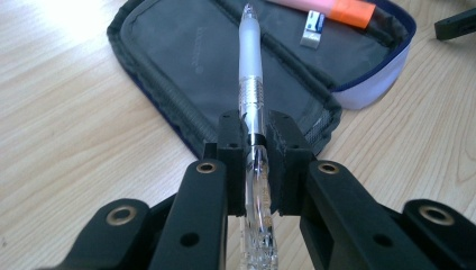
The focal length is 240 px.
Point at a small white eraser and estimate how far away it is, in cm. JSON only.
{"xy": [311, 29], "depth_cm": 24.5}
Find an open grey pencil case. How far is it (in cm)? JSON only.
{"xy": [185, 62], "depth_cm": 20.2}
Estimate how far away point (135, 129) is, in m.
0.199
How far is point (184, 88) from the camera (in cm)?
19.6
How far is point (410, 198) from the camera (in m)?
0.187
